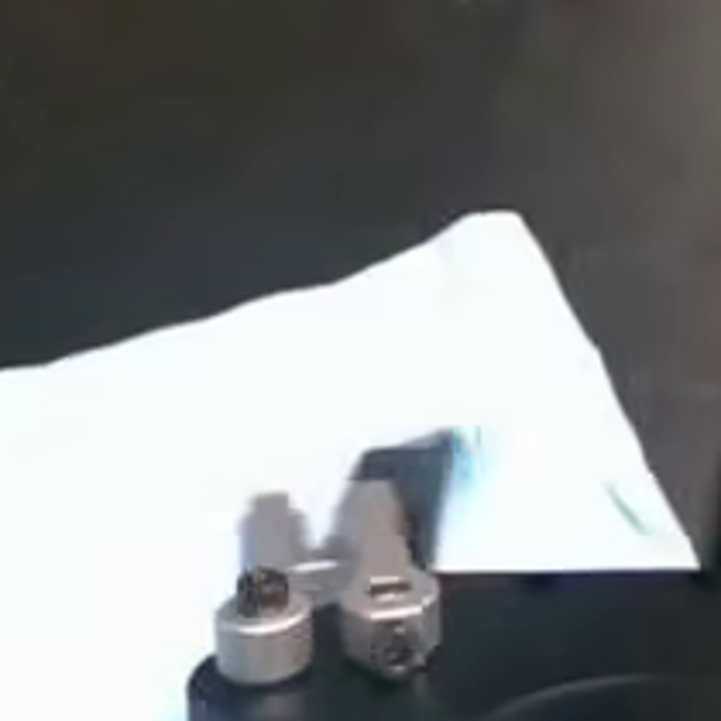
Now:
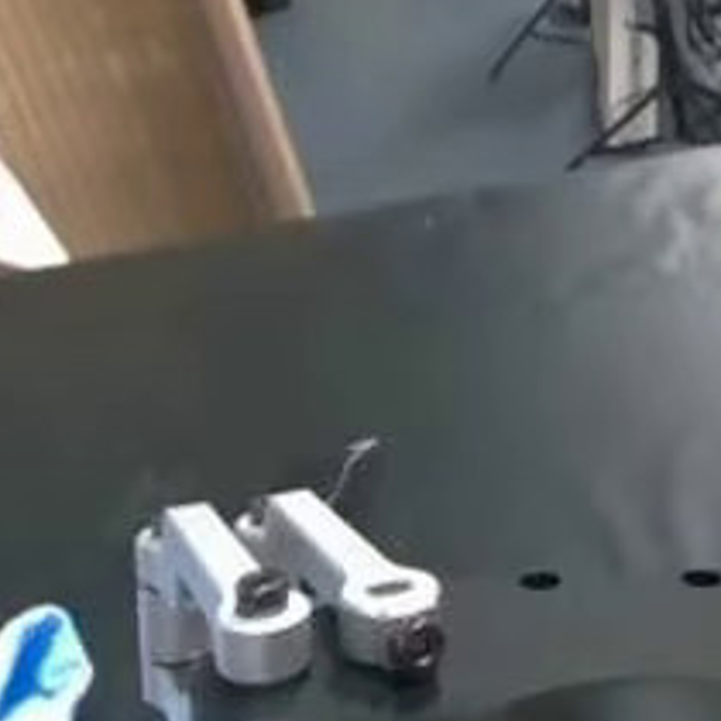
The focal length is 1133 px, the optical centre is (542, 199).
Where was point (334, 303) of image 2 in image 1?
[260, 136]
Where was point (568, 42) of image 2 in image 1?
out of view
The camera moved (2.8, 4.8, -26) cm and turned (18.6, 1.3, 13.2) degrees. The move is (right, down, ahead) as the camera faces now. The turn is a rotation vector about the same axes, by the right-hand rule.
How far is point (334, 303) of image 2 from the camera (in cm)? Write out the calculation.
Match in image 1: (260, 136)
Lens distortion: small
Corrected for the turn = (260, 136) rotated by (-18.6, -1.3, -13.2) degrees = (256, 583)
Disparity in y = 583 - 303 = 280 px
Pixels from centre = 583 - 199 = 384 px
Depth = (focal length × move down - pixels from centre × move ahead) / disparity = (1133 × 4.8 - 384 × (-26)) / 280 = (5438.4 - (-9984)) / 280 = 15422.4 / 280 = 55.1 cm
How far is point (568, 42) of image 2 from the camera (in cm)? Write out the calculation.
Match in image 1: out of view, so can't triangulate
Estimated depth ≈ 379.0 cm
